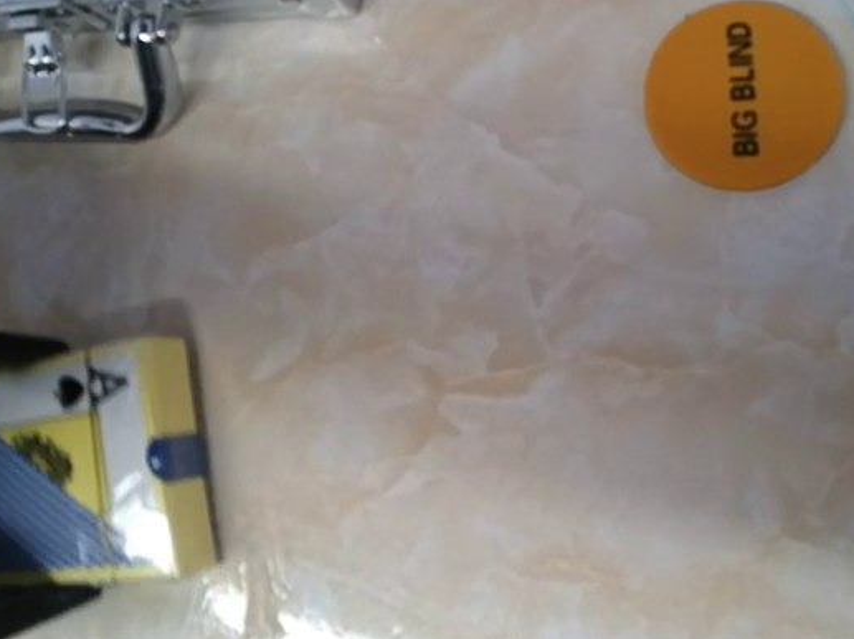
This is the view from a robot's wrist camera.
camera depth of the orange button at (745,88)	199 mm.
